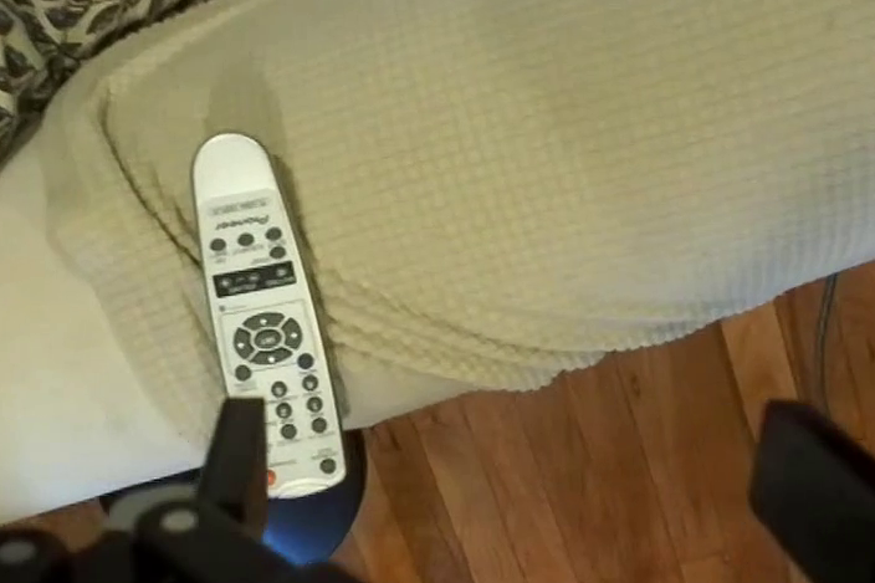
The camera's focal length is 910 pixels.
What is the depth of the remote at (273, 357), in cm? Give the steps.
Real size ≈ 16.6 cm
Edge pixels: (222, 135), (305, 494)
Size in pixels = √((305 - 222)² + (494 - 135)²) = 368 px
Distance from the camera = focal length × real size / size in pixels = 910 × 16.6 / 368 = 41.0 cm
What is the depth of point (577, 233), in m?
0.396
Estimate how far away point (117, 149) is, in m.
0.431
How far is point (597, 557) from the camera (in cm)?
113.8
